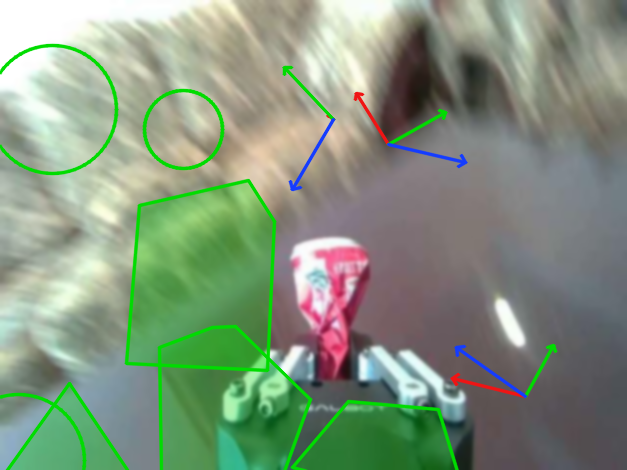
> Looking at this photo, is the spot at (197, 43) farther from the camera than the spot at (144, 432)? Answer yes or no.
yes
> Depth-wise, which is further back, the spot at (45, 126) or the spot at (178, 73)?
the spot at (178, 73)
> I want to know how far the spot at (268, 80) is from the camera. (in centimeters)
approx. 116 centimetres
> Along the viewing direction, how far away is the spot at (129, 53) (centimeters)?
approx. 102 centimetres
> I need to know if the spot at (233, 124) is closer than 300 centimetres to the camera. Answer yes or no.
yes
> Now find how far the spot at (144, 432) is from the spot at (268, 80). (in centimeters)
approx. 102 centimetres
